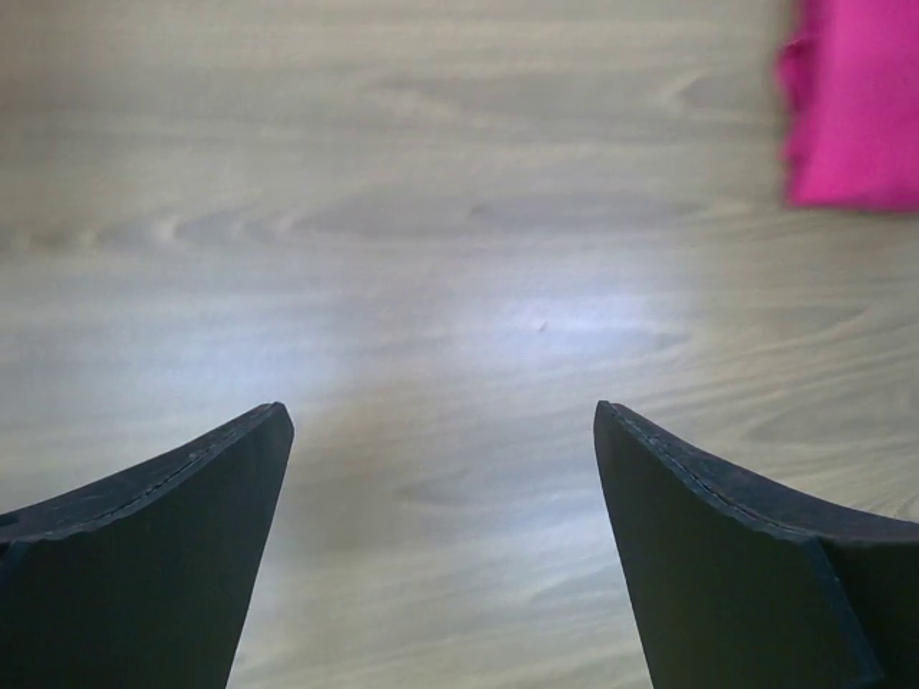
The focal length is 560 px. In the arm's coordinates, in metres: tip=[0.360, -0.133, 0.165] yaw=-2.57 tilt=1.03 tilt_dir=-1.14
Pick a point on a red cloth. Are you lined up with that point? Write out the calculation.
Red cloth: pixel (850, 61)
Going straight down, the gripper lands at: (390, 417)
Offset right in the picture ~ 0.279 m
Offset up in the picture ~ 0.216 m
Picture right, in the arm's axes = (cos(yaw), sin(yaw)) = (cos(-2.57), sin(-2.57)) = (-0.841, -0.541)
Picture up, in the arm's axes = (-sin(yaw), cos(yaw)) = (0.541, -0.841)
Move = offset right * picture right + offset up * picture up = 0.279 * (-0.841, -0.541) + 0.216 * (0.541, -0.841) = (-0.118, -0.333) m
Target = tip + move = (0.360, -0.133) + (-0.118, -0.333) = (0.242, -0.466) m
Distance to move = sqrt((-0.118)**2 + (-0.333)**2) = 0.353 m
Lined up (within 0.02 m)? 0.353 >= 0.02, so no
